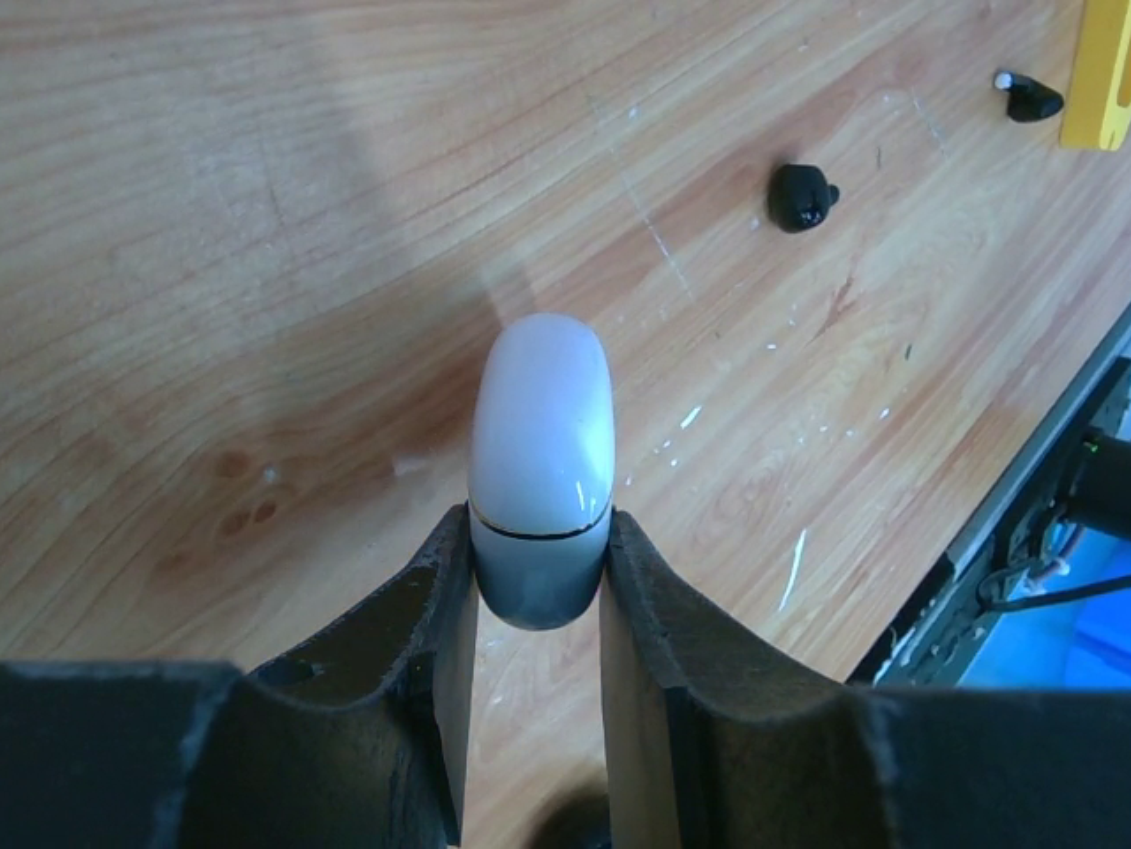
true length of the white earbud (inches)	2
